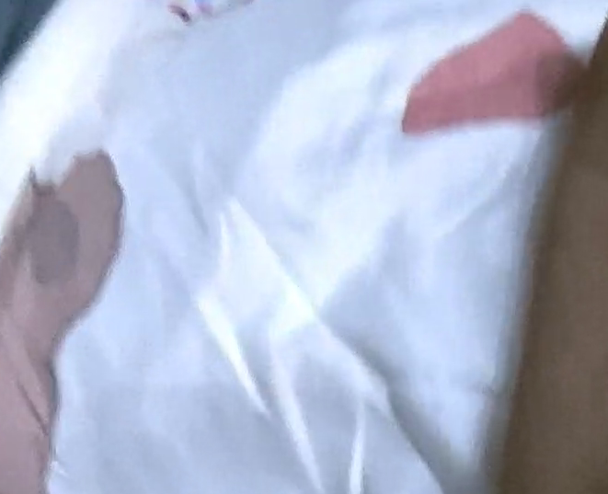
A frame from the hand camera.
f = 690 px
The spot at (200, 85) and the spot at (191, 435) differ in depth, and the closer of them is the spot at (191, 435).
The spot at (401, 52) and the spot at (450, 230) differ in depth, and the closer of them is the spot at (450, 230).
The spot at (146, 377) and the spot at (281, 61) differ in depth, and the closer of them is the spot at (146, 377).
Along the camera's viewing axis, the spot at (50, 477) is 215 millimeters out.
